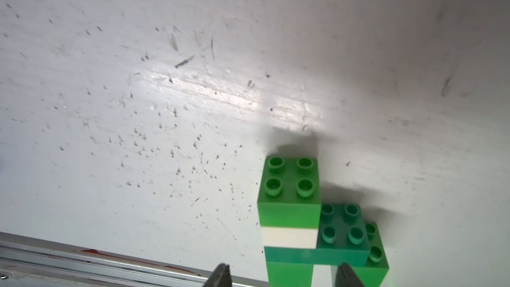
- Tell me the distance from the camera to the bright green square lego brick at [290, 193].
- Approx. 11.0 cm.
- Is the bright green square lego brick at [290, 193]'s width under 6 cm? Reply YES or NO.
- YES.
